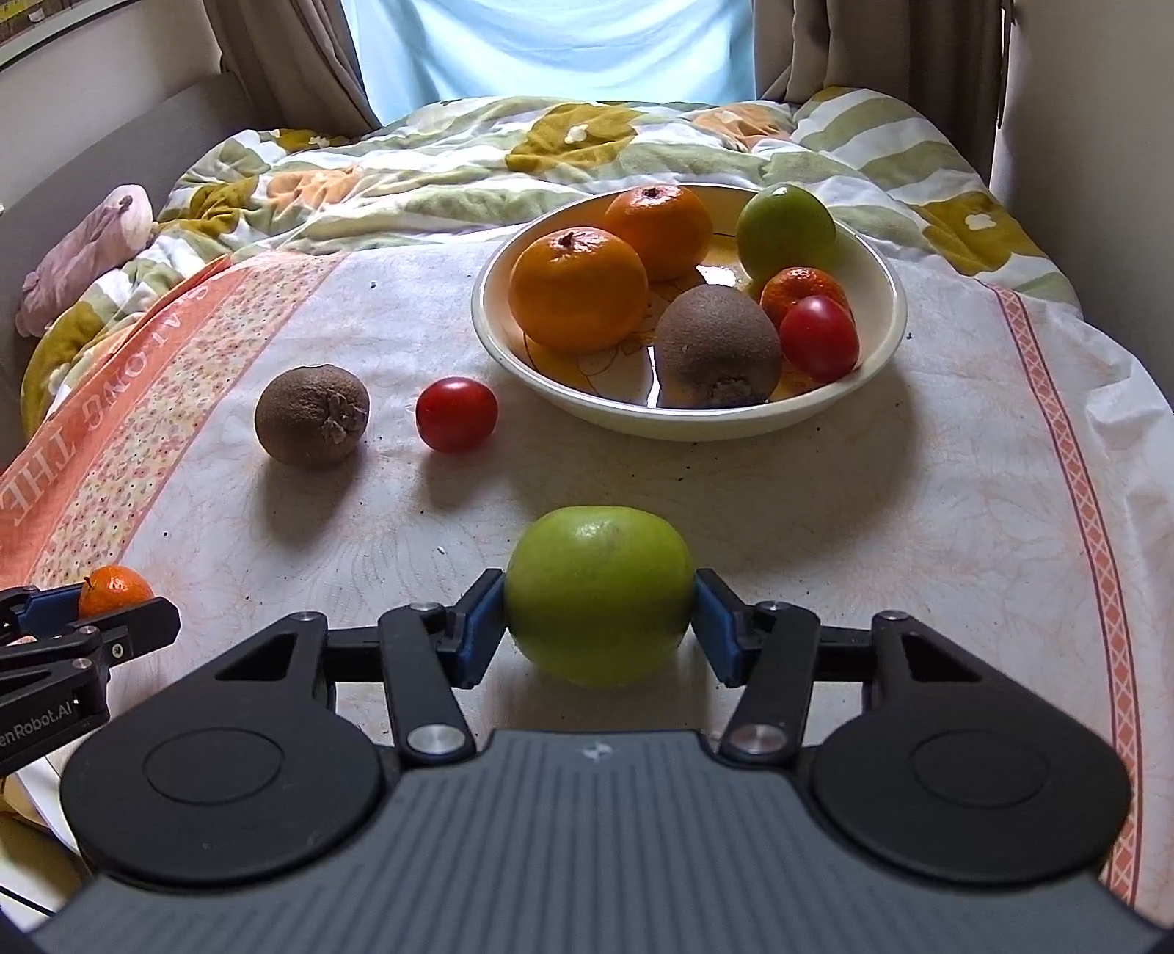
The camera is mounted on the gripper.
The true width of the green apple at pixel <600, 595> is 4.4 centimeters.
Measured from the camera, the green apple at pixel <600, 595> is 11.6 centimeters away.
